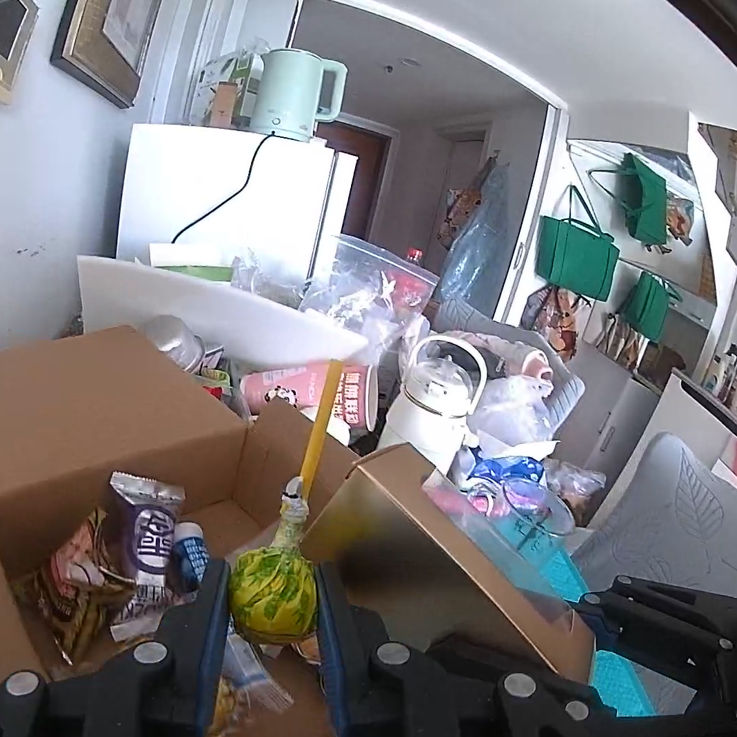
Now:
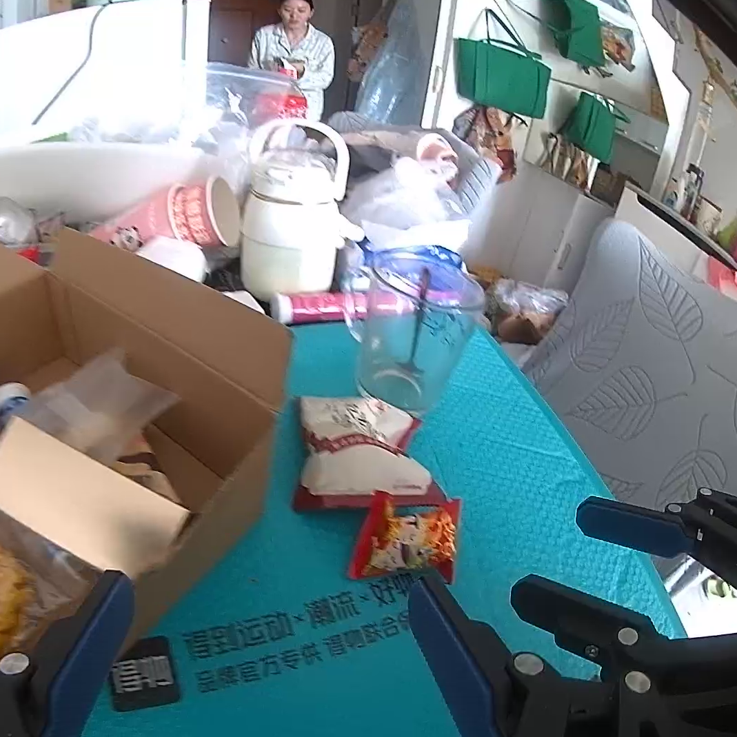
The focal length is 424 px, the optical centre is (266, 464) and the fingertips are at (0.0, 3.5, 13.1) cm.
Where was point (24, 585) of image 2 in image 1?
[229, 696]
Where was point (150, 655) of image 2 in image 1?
out of view
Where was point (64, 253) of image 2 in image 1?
[267, 414]
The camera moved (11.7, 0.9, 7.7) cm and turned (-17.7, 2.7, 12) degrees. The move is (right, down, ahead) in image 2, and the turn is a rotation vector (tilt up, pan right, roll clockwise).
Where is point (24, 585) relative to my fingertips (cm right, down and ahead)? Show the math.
Same point in image 1: (229, 696)
Lens distortion: too large to triangulate
Depth by eye ≈ 19.2 cm
Right of the camera ≈ -12.8 cm
Down from the camera ≈ 6.4 cm
Offset = (right, down, depth) - fingertips = (-12.8, 6.4, 19.2) - (0.0, 3.5, 13.1) = (-12.8, 2.9, 6.1) cm
Between the fingers? no
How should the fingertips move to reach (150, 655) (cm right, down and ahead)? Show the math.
Same point in image 1: out of view, so can't triangulate
Depth by eye ≈ 20.2 cm
Right of the camera ≈ -6.1 cm
Down from the camera ≈ 10.1 cm
Offset = (right, down, depth) - fingertips = (-6.1, 10.1, 20.2) - (0.0, 3.5, 13.1) = (-6.1, 6.6, 7.1) cm
Between the fingers? no
